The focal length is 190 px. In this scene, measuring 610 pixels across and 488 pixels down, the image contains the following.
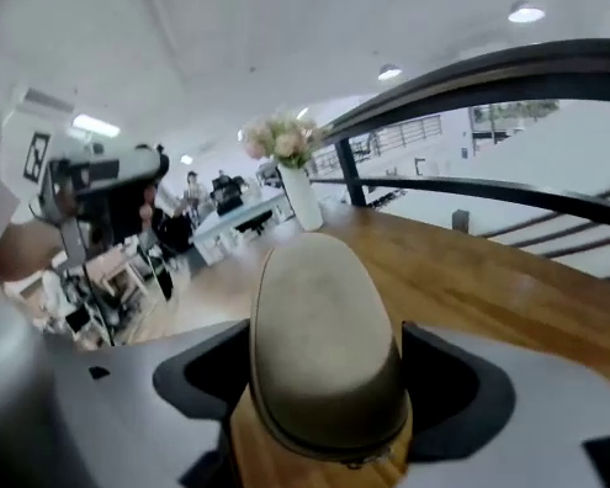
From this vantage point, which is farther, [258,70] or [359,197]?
[258,70]

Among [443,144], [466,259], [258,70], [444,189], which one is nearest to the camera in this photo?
[466,259]

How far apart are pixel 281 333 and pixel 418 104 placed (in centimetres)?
43.4

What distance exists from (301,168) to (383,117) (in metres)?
0.245

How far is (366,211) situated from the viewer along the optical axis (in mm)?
505

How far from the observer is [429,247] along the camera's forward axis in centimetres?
27.8

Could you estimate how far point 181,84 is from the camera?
8.459 feet

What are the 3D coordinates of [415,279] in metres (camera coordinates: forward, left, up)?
(0.241, -0.159, -0.053)

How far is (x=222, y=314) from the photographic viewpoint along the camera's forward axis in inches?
14.61

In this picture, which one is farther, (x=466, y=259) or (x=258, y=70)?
(x=258, y=70)

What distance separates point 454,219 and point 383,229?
1.816 m

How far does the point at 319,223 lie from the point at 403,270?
12.28 inches

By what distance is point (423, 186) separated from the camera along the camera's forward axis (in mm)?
392

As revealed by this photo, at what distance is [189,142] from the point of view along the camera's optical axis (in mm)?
3487

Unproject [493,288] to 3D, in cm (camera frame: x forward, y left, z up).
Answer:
(16.2, -23.0, -6.1)

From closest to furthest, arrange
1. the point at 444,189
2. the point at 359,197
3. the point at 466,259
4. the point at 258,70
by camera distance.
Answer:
the point at 466,259 → the point at 444,189 → the point at 359,197 → the point at 258,70

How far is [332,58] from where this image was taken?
9.711 ft

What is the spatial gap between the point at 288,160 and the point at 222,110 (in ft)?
13.950

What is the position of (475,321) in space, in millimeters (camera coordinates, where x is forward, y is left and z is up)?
(149, -183, -89)

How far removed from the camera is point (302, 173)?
475 millimetres

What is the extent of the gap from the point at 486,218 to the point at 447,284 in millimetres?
1912

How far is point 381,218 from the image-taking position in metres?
0.435

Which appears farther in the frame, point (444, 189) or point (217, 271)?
point (217, 271)
